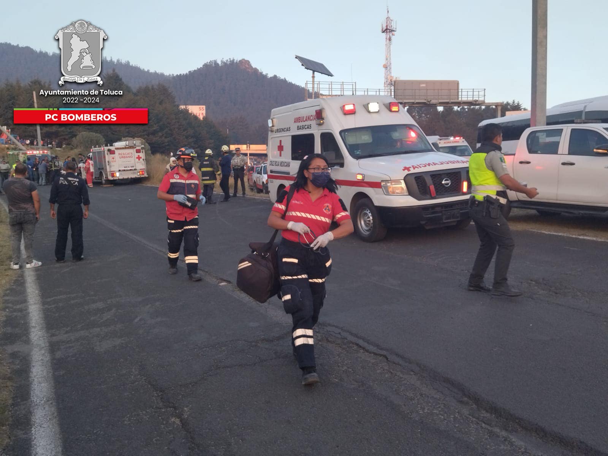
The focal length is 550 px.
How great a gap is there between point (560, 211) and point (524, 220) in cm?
152

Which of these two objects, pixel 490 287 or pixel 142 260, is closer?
pixel 490 287

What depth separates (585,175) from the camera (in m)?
9.75

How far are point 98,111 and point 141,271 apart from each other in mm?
44237

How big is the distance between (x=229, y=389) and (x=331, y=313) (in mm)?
2016

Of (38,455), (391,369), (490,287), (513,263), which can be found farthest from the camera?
(513,263)

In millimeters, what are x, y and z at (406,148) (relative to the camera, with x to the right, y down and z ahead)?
(1987, -1543, 10797)

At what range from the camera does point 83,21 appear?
77.9 ft

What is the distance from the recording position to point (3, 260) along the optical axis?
404 inches

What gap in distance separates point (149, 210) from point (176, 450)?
1534cm

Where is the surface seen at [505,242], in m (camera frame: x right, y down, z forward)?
(2.23, 0.16, 6.13)

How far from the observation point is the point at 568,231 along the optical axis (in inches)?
400

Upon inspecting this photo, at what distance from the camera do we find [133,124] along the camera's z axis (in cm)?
7081

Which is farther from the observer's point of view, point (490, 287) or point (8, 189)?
point (8, 189)

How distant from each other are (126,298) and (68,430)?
3.54 m

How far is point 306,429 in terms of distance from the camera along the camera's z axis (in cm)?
355

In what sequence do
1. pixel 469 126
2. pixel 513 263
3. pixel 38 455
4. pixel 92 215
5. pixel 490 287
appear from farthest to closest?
pixel 469 126 → pixel 92 215 → pixel 513 263 → pixel 490 287 → pixel 38 455

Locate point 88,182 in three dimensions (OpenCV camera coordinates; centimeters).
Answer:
(-1392, -296, 3584)

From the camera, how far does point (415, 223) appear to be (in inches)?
376

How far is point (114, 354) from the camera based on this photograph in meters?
5.12

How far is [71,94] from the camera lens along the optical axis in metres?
33.2

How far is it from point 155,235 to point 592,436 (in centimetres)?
1071

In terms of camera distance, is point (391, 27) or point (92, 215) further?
point (391, 27)
